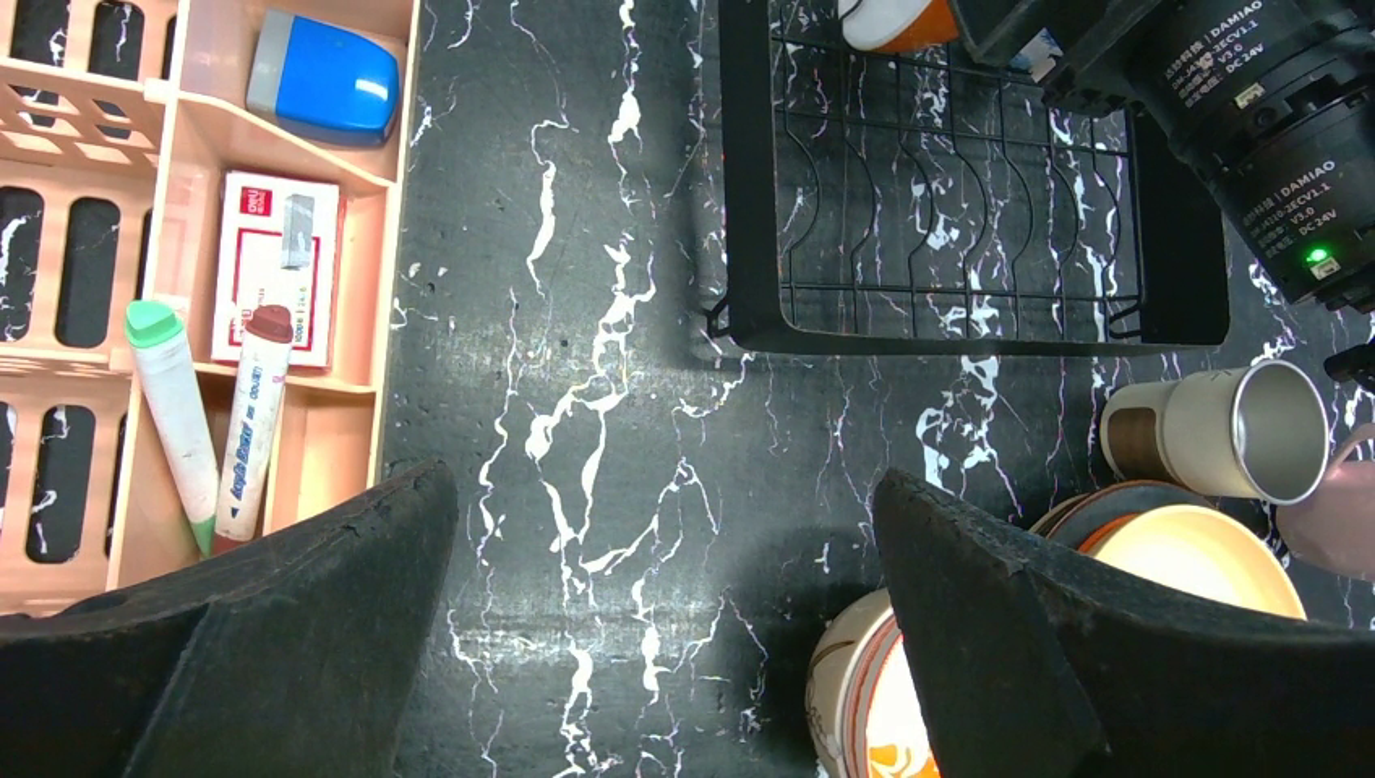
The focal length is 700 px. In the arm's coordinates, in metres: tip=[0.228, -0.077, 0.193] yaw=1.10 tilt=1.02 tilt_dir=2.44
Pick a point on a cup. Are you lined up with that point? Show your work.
Cup: at (1220, 430)
Where the gripper would land if lowered vertically: (530, 471)
Error right in the image ~ 0.344 m
Error up in the image ~ 0.023 m
Image right, in the arm's axes = (cos(yaw), sin(yaw)) = (cos(1.10), sin(1.10)) = (0.454, 0.891)
Image up, in the arm's axes = (-sin(yaw), cos(yaw)) = (-0.891, 0.454)
Move = error right * image right + error up * image up = 0.344 * (0.454, 0.891) + 0.023 * (-0.891, 0.454) = (0.136, 0.317) m
Target = tip + move = (0.228, -0.077) + (0.136, 0.317) = (0.364, 0.240) m
Length of the move = sqrt(0.136**2 + 0.317**2) = 0.345 m
Lined up (within 0.02 m)? 0.345 >= 0.02, so no
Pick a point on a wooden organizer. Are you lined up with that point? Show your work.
Wooden organizer: at (83, 153)
Where the gripper would land if lowered vertically: (530, 471)
Error right in the image ~ -0.166 m
Error up in the image ~ 0.113 m
Image right, in the arm's axes = (cos(yaw), sin(yaw)) = (cos(1.10), sin(1.10)) = (0.454, 0.891)
Image up, in the arm's axes = (-sin(yaw), cos(yaw)) = (-0.891, 0.454)
Move = error right * image right + error up * image up = -0.166 * (0.454, 0.891) + 0.113 * (-0.891, 0.454) = (-0.176, -0.097) m
Target = tip + move = (0.228, -0.077) + (-0.176, -0.097) = (0.052, -0.174) m
Length of the move = sqrt((-0.176)**2 + (-0.097)**2) = 0.201 m
Lined up (within 0.02 m)? 0.201 >= 0.02, so no
